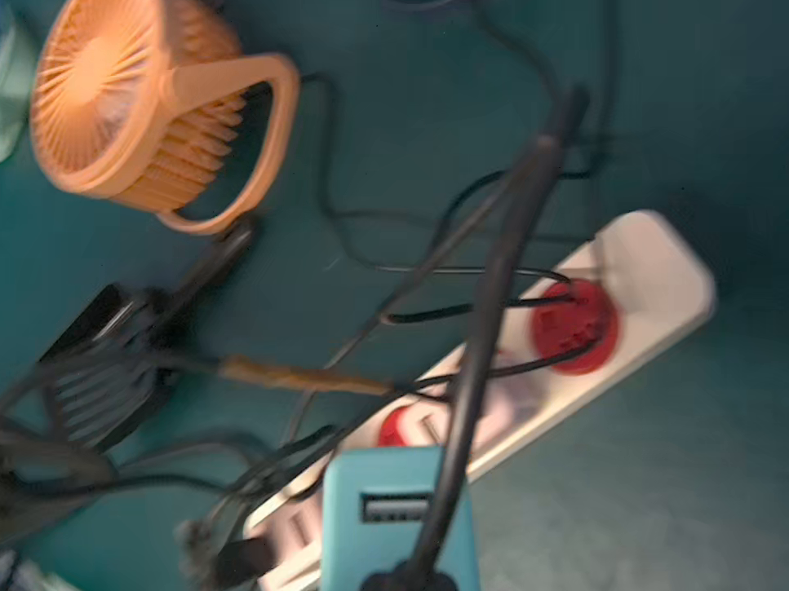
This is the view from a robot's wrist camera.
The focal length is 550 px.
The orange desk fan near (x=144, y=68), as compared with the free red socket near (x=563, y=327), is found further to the left in the image.
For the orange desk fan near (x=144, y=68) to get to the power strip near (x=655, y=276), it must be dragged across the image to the right.
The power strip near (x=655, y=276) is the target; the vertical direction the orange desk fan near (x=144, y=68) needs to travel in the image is down.
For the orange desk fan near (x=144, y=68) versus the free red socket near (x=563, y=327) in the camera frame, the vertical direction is up.
